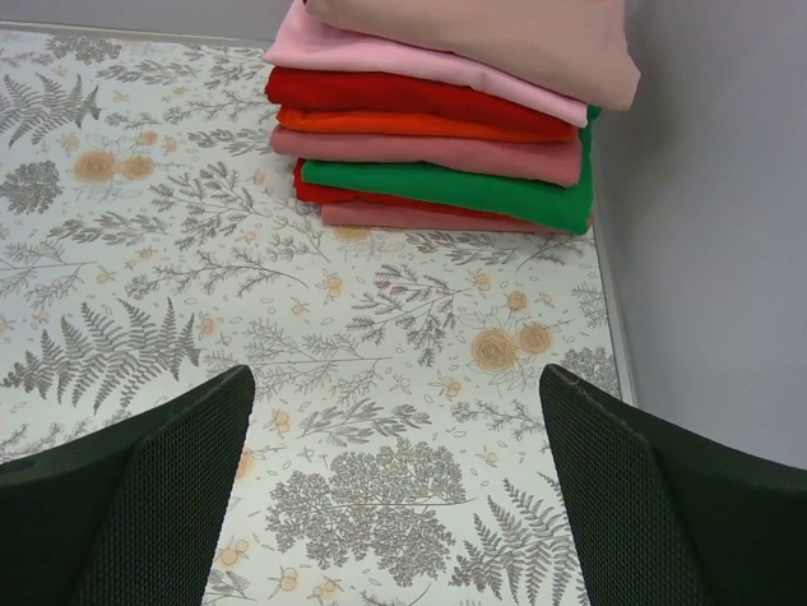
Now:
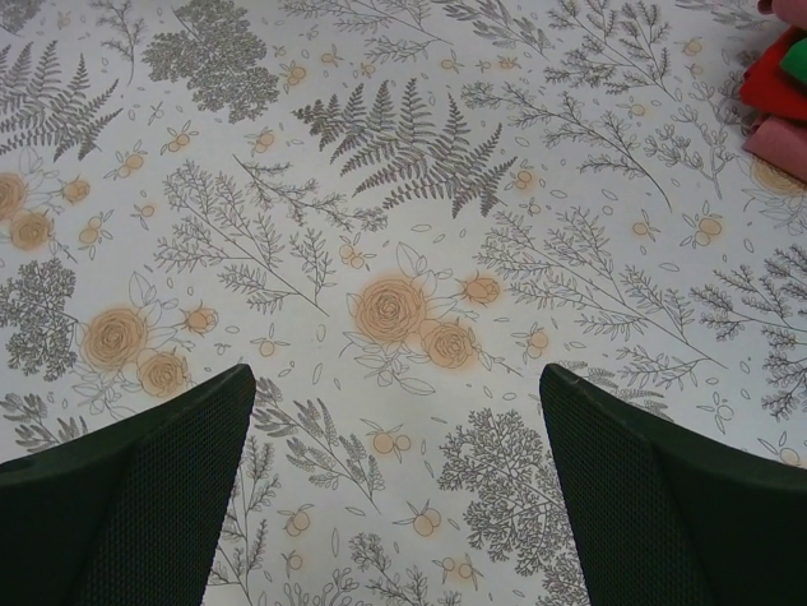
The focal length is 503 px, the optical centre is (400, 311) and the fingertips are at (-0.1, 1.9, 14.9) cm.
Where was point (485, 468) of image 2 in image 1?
[301, 519]
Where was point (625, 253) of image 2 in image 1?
[297, 330]
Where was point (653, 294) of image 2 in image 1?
[328, 343]
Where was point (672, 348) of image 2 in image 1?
[357, 367]
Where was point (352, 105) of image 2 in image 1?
[47, 350]
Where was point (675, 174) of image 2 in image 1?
[296, 263]
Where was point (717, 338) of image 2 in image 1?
[376, 344]
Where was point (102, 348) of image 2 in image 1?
out of view
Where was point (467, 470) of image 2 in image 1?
[291, 528]
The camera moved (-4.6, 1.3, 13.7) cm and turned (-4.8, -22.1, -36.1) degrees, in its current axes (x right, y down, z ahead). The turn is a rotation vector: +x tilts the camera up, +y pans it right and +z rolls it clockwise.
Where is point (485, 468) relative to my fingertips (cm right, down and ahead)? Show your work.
Match in image 1: (301, 519)
Lens distortion: small
Without the rotation = (301, 519) rotated by (4.8, 22.1, 36.1) degrees = (400, 432)
Shift in x = 400 − 485 = -85 px
Pixels from centre = 400 − 400 = 0 px
Depth = (focal length × move right − pixels from centre × move ahead) ÷ shift = (503 × (-4.6) − 0 × 13.7) ÷ (-85) = (-2313.8 − 0) ÷ (-85) = -2313.8 ÷ (-85) = 27.2 cm
Right of the camera = (x − centre x) × depth ÷ focal length = (485 − 400) × 27.2 ÷ 503 = 4.6 cm
Down from the camera = (y − centre y) × depth ÷ focal length = (468 − 311) × 27.2 ÷ 503 = 8.5 cm
Offset = (right, down, depth) − fingertips = (4.6, 8.5, 27.2) − (-0.1, 1.9, 14.9) = (4.7, 6.6, 12.3) cm
Between the fingers? no
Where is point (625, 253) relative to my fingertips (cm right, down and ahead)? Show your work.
Match in image 1: (297, 330)
Lens distortion: small
Without the rotation = (297, 330) rotated by (4.8, 22.1, 36.1) degrees = (503, 286)
Shift in x = 503 − 625 = -122 px
Pixels from centre = 503 − 400 = 103 px
Depth = (focal length × move right − pixels from centre × move ahead) ÷ shift = (503 × (-4.6) − 103 × 13.7) ÷ (-122) = (-2313.8 − 1411.1) ÷ (-122) = -3724.9 ÷ (-122) = 30.5 cm
Right of the camera = (x − centre x) × depth ÷ focal length = (625 − 400) × 30.5 ÷ 503 = 13.6 cm
Down from the camera = (y − centre y) × depth ÷ focal length = (253 − 311) × 30.5 ÷ 503 = -3.5 cm
Offset = (right, down, depth) − fingertips = (13.6, -3.5, 30.5) − (-0.1, 1.9, 14.9) = (13.7, -5.4, 15.6) cm
Between the fingers? no
